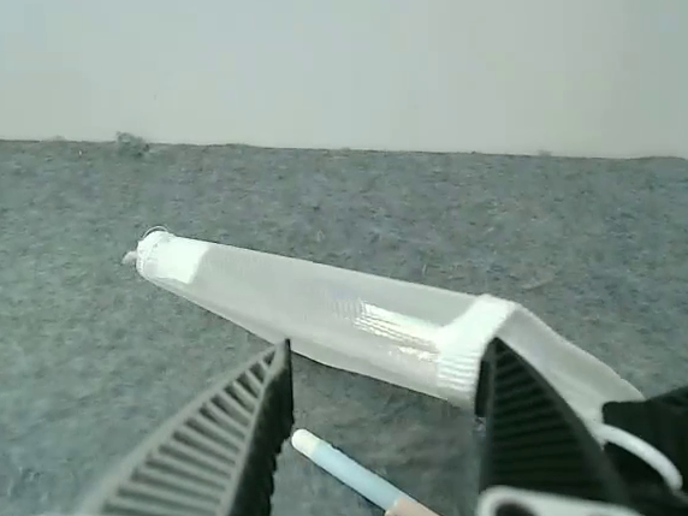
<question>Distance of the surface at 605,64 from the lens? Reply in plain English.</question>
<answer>In camera coordinates, the surface at 605,64 has a depth of 45.1 cm.</answer>
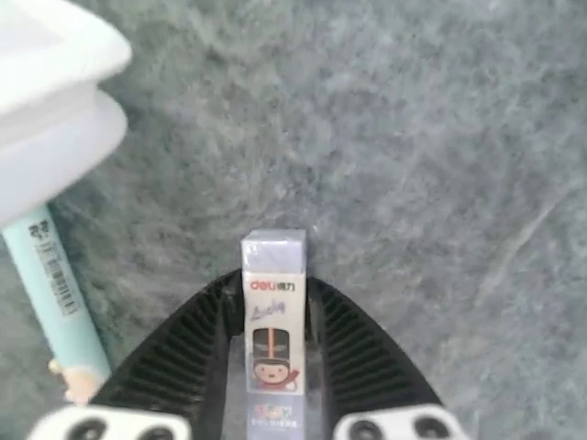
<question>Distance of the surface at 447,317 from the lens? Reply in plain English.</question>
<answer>In camera coordinates, the surface at 447,317 has a depth of 12.9 cm.</answer>
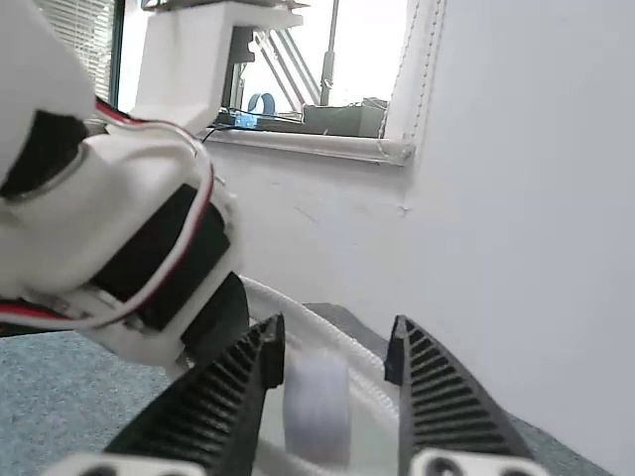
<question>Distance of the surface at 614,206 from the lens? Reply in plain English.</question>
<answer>In camera coordinates, the surface at 614,206 has a depth of 37.2 cm.</answer>
